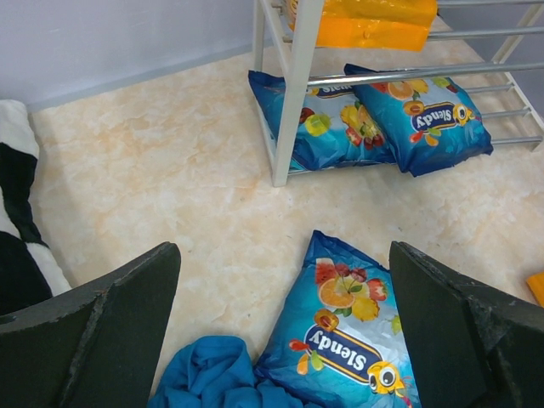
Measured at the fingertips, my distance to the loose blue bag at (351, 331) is 28 centimetres.
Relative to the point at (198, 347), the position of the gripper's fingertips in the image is higher.
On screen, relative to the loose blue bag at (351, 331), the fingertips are higher.
